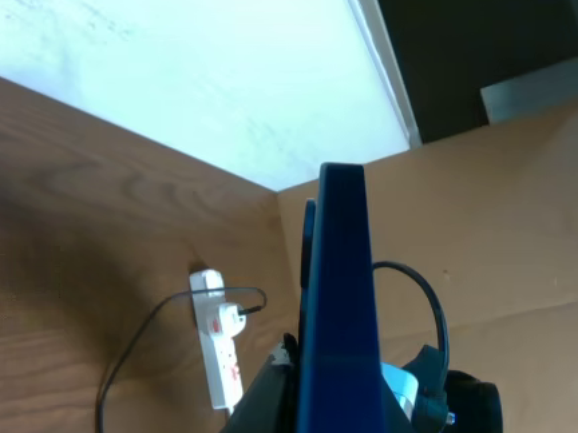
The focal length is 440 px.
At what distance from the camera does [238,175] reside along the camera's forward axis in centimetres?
94.6

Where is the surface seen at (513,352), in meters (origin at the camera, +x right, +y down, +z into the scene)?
(0.464, 0.281, 0.859)

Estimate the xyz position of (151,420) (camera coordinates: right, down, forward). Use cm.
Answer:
(-16.4, 24.6, 53.4)

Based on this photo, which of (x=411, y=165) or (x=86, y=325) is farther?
(x=411, y=165)

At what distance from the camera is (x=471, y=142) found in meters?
0.93

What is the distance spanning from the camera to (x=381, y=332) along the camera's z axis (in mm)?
965

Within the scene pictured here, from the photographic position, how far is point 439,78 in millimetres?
865

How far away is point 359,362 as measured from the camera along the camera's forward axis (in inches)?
2.72

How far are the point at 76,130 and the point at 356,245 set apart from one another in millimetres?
550

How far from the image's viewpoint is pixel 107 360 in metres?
0.50

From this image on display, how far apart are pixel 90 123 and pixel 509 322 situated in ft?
2.76

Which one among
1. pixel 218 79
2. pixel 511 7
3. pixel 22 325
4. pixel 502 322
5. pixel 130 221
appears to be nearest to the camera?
pixel 22 325

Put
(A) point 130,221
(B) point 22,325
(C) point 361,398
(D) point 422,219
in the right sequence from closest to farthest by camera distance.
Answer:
(C) point 361,398, (B) point 22,325, (A) point 130,221, (D) point 422,219

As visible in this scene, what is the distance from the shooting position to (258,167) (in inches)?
36.29

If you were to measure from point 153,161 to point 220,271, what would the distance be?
0.732 ft

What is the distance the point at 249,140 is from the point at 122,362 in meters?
0.42

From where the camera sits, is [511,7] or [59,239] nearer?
[59,239]

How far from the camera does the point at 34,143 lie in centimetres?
49.0

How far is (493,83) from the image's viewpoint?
0.94 m

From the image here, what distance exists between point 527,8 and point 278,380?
844mm

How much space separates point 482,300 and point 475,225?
6.34 inches

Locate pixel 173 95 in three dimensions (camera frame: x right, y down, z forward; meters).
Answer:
(-0.148, -0.157, 0.576)

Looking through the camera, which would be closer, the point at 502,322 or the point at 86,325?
the point at 86,325
